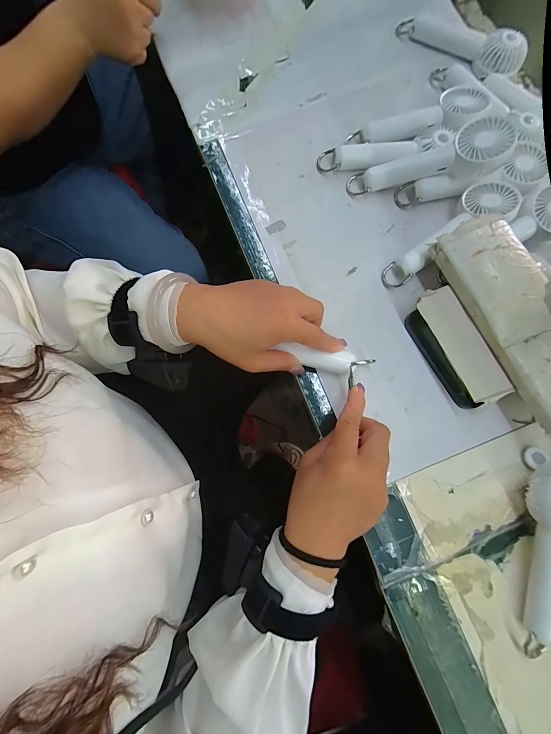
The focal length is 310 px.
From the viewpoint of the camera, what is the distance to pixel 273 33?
42.1 cm

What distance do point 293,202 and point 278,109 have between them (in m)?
0.140

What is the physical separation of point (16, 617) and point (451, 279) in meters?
0.404

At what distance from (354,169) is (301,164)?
65 millimetres

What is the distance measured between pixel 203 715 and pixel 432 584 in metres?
0.223

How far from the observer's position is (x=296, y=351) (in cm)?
30.7

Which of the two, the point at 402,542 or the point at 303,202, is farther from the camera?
the point at 303,202

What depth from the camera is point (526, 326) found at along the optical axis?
0.944 ft

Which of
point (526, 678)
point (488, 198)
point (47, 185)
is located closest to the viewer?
point (526, 678)

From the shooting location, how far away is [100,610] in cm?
18.4

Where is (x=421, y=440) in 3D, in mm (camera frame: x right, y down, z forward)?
(150, 76, 316)

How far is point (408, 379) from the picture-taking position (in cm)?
32.8

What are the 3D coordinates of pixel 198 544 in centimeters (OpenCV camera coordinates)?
(-7.6, 17.4, 30.1)

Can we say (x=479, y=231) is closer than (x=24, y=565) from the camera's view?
No

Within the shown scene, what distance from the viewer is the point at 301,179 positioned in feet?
1.245

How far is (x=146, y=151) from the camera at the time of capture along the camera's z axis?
0.707 metres

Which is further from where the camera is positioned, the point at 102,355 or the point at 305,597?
the point at 102,355

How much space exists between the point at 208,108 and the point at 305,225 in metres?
0.208

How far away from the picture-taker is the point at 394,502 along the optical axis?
0.999ft

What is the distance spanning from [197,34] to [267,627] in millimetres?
695

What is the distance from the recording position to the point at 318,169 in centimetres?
38.1

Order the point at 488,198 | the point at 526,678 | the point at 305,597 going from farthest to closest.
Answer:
the point at 488,198 → the point at 526,678 → the point at 305,597

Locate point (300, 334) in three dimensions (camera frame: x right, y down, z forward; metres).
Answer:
(0.022, -0.028, 0.269)
